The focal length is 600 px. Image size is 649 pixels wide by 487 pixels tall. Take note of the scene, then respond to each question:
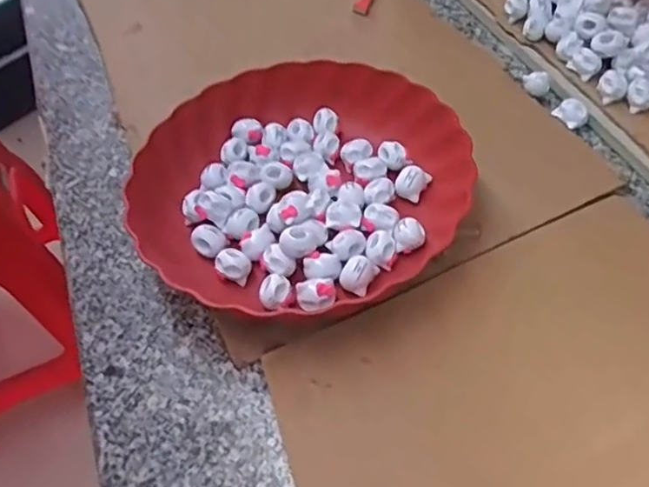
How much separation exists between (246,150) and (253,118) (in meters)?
0.033

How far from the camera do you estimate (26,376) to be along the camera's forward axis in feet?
3.961

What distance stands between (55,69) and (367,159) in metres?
0.388

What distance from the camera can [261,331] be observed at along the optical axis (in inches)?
15.89

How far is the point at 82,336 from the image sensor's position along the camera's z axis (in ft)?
1.399

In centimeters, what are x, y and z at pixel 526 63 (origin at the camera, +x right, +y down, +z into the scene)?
(18.9, -16.8, 56.4)

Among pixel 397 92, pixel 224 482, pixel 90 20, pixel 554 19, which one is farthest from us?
pixel 90 20

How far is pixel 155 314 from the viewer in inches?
17.19

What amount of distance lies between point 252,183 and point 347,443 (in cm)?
21.6

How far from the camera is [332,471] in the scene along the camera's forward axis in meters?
0.345

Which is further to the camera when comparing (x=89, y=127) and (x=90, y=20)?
(x=90, y=20)

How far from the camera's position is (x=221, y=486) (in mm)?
350

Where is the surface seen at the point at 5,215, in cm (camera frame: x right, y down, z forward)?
(-53.1, -4.7, 101.8)

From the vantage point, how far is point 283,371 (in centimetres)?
38.8

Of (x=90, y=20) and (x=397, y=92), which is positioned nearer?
(x=397, y=92)

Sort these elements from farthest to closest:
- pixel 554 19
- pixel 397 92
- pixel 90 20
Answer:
pixel 90 20 > pixel 554 19 > pixel 397 92

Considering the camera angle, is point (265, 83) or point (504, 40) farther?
point (504, 40)

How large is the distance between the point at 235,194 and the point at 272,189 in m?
0.029

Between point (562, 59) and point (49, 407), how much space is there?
1200 millimetres

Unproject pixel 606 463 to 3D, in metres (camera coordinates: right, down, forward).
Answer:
(0.162, 0.126, 0.339)

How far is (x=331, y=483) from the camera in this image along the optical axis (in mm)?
342

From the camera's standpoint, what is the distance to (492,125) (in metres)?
0.564

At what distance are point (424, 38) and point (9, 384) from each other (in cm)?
105.4
